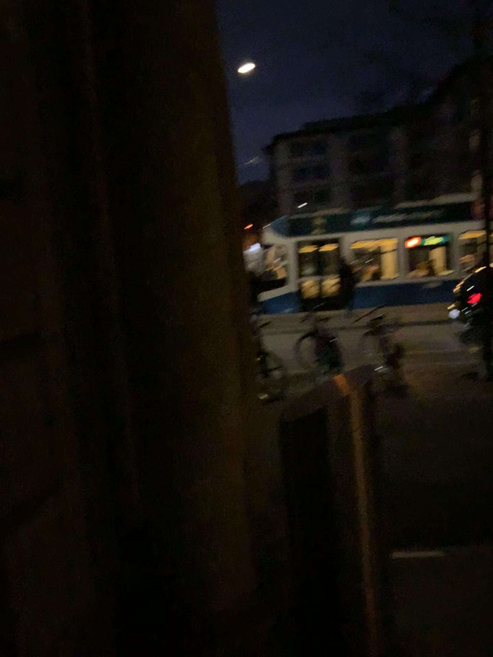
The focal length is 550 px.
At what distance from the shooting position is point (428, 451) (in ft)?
15.1

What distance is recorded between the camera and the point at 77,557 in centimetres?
204

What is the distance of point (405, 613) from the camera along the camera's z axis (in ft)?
7.26

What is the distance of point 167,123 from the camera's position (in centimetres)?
181

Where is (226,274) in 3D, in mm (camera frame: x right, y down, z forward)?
(-71, -170, 2000)

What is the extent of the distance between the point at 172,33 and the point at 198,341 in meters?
1.03

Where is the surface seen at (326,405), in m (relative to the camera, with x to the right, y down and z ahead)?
(0.28, 0.29, 1.92)

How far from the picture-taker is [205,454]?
192 centimetres

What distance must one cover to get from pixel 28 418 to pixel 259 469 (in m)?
1.24

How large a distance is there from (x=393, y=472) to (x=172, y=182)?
10.3 ft

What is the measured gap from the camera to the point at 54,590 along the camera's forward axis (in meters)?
1.88

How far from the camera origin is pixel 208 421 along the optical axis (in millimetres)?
1910

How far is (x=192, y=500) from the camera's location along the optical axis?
1922mm

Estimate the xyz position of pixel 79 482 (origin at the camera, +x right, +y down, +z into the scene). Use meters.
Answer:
(-0.64, 0.62, 2.11)

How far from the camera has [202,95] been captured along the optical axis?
6.22ft
